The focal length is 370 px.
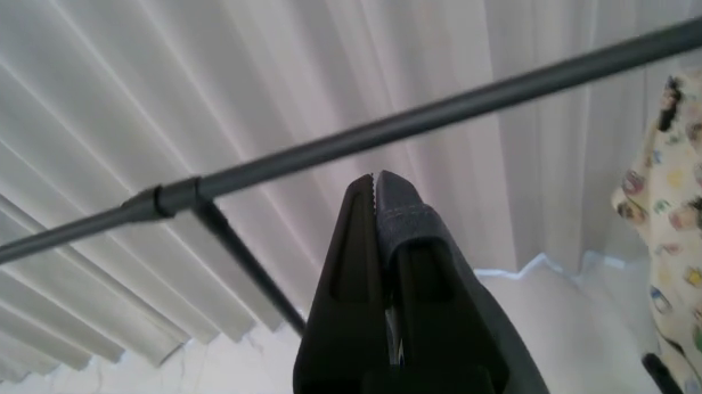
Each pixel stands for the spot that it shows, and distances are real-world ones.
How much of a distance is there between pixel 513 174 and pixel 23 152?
1.340m

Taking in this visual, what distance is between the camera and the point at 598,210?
1158mm

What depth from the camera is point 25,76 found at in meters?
0.830

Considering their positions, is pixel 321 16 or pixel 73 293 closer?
pixel 321 16

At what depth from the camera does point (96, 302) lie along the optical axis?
1.398 metres

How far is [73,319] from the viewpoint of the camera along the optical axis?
1.495 metres

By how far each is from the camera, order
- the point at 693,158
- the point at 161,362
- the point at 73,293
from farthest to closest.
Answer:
the point at 161,362 → the point at 73,293 → the point at 693,158

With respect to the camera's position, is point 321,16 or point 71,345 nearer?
point 321,16

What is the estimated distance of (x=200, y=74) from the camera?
2.818 ft

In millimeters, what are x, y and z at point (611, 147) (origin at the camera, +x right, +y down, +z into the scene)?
(713, -136, 1025)

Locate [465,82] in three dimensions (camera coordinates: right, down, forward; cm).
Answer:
(27.7, -28.0, 91.1)

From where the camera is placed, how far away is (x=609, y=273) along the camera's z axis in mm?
1268

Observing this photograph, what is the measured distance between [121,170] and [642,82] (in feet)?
4.507

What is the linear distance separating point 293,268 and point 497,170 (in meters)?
0.781

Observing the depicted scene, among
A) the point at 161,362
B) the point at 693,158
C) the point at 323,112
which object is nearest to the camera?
the point at 693,158

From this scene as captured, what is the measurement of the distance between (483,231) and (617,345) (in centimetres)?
50.1

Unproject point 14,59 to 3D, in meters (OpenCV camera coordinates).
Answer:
(-0.753, -0.307, 0.804)

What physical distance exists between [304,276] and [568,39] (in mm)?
1094

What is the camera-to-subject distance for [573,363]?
1.117 meters

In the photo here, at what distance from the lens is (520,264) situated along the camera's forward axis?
134.9 centimetres

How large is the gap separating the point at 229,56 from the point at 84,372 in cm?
174.7

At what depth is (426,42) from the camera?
2.784 ft

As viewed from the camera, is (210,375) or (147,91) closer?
(147,91)
